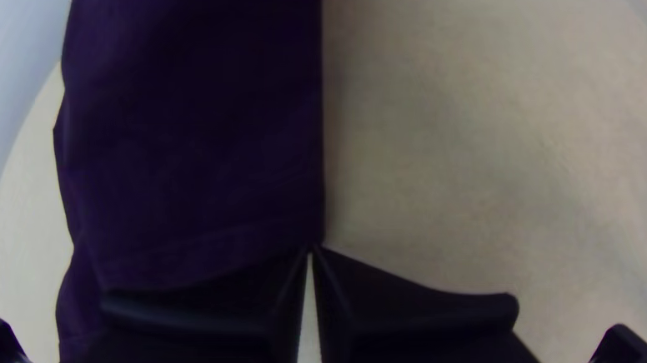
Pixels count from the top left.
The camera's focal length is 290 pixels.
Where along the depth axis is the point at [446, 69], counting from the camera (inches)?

roughly 5.6 in

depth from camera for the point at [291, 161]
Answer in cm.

roughly 14.5 cm

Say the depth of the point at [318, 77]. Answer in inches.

roughly 5.9 in

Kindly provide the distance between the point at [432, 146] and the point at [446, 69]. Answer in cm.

roughly 4.8 cm

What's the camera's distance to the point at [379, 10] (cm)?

roughly 15.8 cm

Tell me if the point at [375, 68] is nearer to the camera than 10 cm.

no

